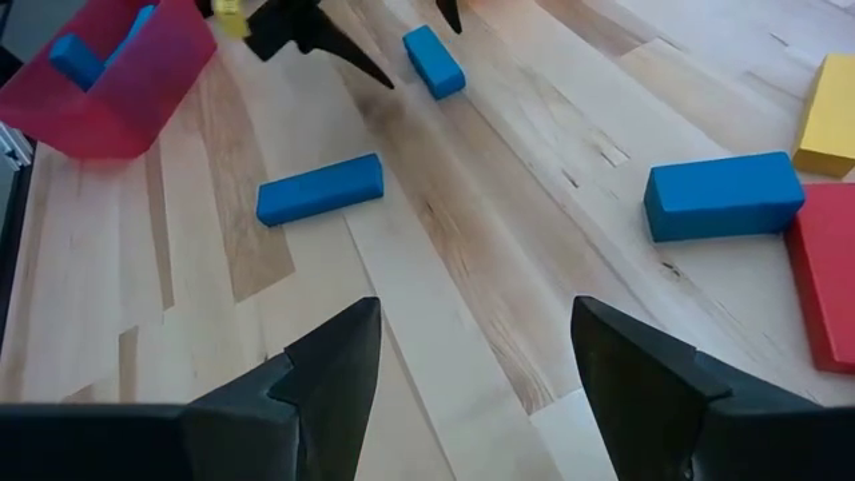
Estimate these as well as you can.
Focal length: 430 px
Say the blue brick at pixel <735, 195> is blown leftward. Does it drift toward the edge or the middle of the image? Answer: The middle
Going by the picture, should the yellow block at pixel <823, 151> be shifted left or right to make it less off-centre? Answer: Left
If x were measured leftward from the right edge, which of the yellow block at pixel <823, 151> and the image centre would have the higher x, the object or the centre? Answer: The centre
